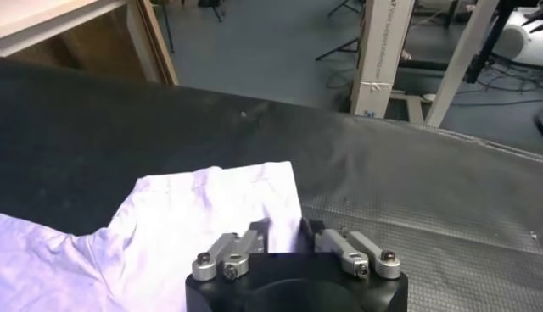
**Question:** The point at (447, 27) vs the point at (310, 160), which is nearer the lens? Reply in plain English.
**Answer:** In this photo, of the point at (447, 27) and the point at (310, 160), the one closer to the camera is the point at (310, 160).

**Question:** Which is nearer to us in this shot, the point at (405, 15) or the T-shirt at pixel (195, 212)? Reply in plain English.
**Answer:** Checking the point at (405, 15) against the T-shirt at pixel (195, 212), the one with less depth is the T-shirt at pixel (195, 212).

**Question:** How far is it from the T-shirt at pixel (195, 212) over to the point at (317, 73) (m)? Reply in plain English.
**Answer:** The 3D distance between the T-shirt at pixel (195, 212) and the point at (317, 73) comes to 1.93 metres.

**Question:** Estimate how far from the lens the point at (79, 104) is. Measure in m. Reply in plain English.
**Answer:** The depth at the point at (79, 104) is 0.37 metres.

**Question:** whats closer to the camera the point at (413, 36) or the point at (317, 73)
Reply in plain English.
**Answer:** The point at (413, 36) and the point at (317, 73) differ in depth, and the closer of them is the point at (317, 73).

